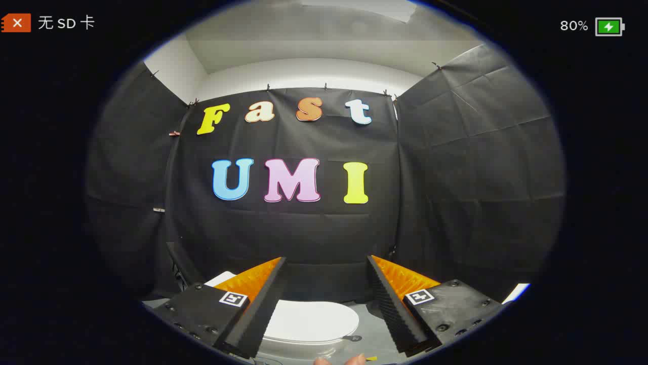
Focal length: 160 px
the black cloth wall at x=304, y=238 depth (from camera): 1.022m
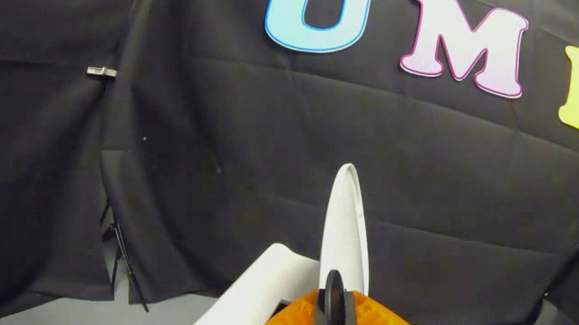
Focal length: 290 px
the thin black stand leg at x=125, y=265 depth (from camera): 1.219m
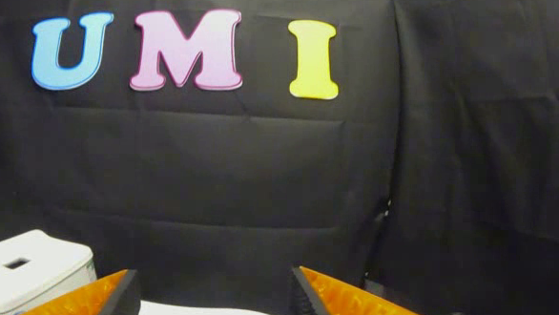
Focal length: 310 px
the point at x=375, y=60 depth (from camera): 1.056m
